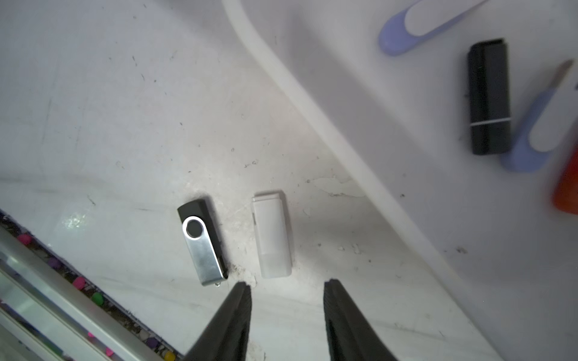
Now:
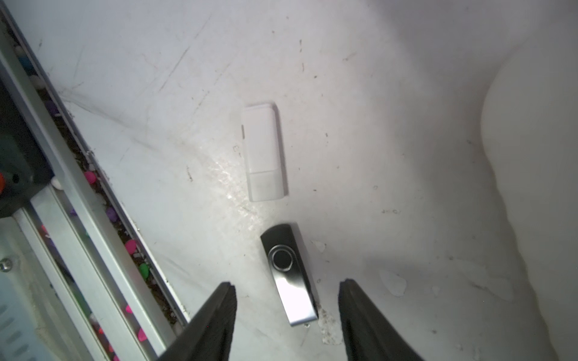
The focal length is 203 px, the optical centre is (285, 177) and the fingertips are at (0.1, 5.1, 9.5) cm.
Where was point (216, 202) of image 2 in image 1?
[120, 213]
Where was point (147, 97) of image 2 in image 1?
[35, 152]
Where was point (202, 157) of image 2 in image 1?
[96, 182]
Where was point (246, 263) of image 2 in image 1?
[162, 253]
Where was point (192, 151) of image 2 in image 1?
[86, 180]
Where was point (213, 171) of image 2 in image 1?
[109, 190]
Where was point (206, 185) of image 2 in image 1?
[108, 203]
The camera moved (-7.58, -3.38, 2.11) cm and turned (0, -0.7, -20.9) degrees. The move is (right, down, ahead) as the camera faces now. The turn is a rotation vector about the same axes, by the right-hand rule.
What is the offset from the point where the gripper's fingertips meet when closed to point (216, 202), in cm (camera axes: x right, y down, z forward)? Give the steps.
Match in image 1: (120, 213)
Lens distortion: small
Corrected for the turn = (120, 213) rotated by (0, 0.7, 20.9) degrees = (122, 152)
Parallax in x = 122 - 216 = -94 px
Pixels from centre = 122 - 285 = -163 px
Depth = (focal length * move right - pixels from centre * move ahead) / parallax = (203 * (-7.58) - (-163) * 2.11) / (-94) = (-1538.74 - (-343.93)) / (-94) = -1194.81 / (-94) = 12.7 cm
Right of the camera = (x - centre x) * depth / focal length = (216 - 285) * 12.7 / 203 = -4.3 cm
Down from the camera = (y - centre y) * depth / focal length = (202 - 177) * 12.7 / 203 = 1.6 cm
From the fingertips = (right, down, depth) - fingertips = (-4.3, 1.6, 12.7) - (0.1, 5.1, 9.5) = (-4.4, -3.5, 3.2) cm
Would closing now pinch that exact spot? no
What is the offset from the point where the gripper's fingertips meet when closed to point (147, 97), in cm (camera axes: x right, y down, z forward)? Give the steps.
Match in image 1: (35, 152)
Lens distortion: small
Corrected for the turn = (35, 152) rotated by (0, 0.7, 20.9) degrees = (66, 66)
Parallax in x = 66 - 147 = -81 px
Pixels from centre = 66 - 285 = -219 px
Depth = (focal length * move right - pixels from centre * move ahead) / parallax = (203 * (-7.58) - (-219) * 2.11) / (-81) = (-1538.74 - (-462.09)) / (-81) = -1076.65 / (-81) = 13.3 cm
Right of the camera ~ -9.1 cm
Down from the camera ~ -4.9 cm
From the fingertips = (right, down, depth) - fingertips = (-9.1, -4.9, 13.3) - (0.1, 5.1, 9.5) = (-9.2, -10.0, 3.8) cm
Would closing now pinch that exact spot? no
